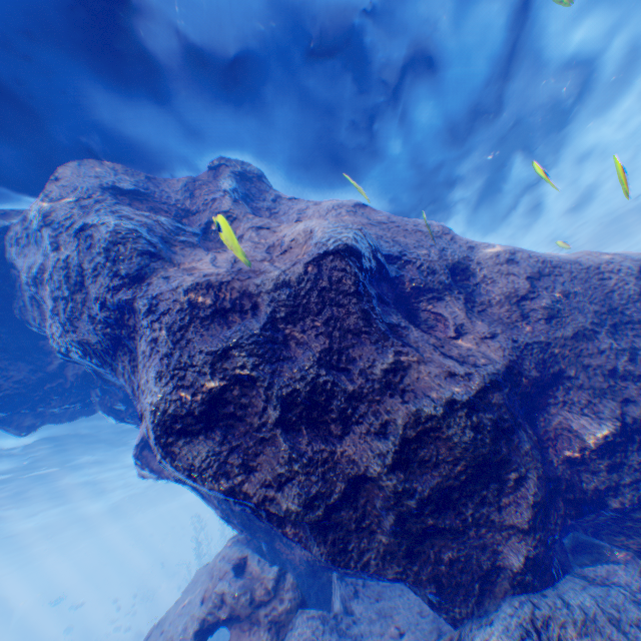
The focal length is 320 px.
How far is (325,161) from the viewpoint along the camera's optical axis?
27.9ft

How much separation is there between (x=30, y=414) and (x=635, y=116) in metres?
22.7

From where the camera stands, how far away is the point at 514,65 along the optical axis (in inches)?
329

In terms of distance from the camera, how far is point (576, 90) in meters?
10.1

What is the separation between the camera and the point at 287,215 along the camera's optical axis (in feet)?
22.9

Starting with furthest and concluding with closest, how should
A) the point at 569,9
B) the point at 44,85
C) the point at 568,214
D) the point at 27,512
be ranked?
the point at 27,512 > the point at 568,214 > the point at 569,9 > the point at 44,85

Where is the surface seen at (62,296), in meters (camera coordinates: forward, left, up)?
(5.06, 4.07, 0.37)

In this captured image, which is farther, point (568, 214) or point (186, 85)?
point (568, 214)

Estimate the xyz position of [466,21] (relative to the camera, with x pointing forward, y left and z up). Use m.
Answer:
(6.92, -3.15, 6.45)

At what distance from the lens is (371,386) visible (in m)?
4.10

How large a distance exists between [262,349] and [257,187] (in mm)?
4722

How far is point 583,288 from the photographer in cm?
539

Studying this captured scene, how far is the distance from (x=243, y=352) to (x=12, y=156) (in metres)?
5.79

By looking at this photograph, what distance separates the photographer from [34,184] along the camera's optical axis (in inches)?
244

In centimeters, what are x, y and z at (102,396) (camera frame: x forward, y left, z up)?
(785, 534, -185)

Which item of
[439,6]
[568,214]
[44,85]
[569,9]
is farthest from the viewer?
[568,214]

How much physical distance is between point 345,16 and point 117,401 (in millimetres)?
9576

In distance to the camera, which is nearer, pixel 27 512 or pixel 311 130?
pixel 311 130

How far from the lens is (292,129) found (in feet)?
24.2

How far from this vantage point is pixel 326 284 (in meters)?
4.42

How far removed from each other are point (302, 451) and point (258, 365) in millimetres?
1184

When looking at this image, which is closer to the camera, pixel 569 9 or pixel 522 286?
pixel 522 286

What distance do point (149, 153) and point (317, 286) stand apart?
5037mm
